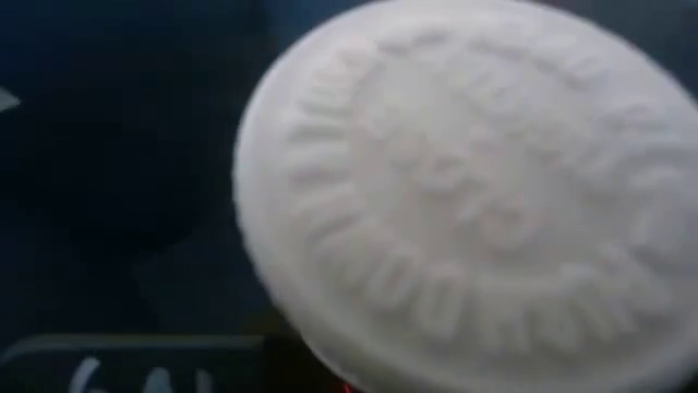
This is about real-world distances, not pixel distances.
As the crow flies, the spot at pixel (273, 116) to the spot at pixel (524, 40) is 0.048 metres.
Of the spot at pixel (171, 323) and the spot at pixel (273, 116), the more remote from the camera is the spot at pixel (171, 323).
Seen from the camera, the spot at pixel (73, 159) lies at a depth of 0.257 metres.
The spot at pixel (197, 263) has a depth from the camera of 0.356 metres.
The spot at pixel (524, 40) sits 0.065 metres from the camera.
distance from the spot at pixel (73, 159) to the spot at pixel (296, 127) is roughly 0.277 metres
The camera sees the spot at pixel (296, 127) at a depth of 0.060 metres.
